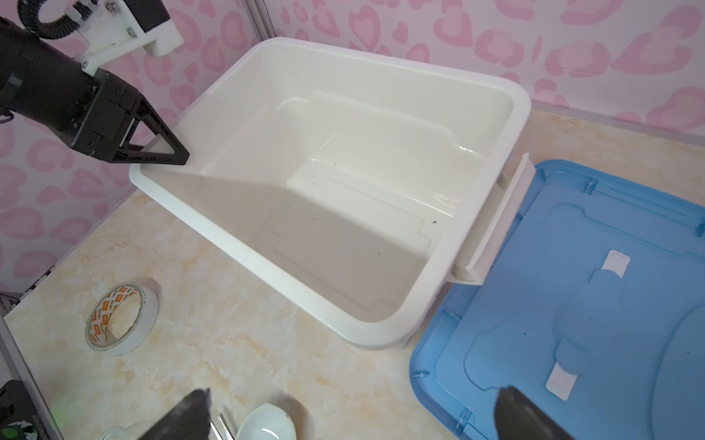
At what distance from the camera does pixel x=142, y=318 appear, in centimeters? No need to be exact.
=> 39 centimeters.
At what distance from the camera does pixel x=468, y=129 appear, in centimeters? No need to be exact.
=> 29 centimeters.
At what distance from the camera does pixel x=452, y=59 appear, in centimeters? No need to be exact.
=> 53 centimeters.
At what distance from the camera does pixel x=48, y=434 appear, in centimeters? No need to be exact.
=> 35 centimeters.
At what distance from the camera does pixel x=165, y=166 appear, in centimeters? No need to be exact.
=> 32 centimeters.
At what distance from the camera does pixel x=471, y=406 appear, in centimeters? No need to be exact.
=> 28 centimeters.
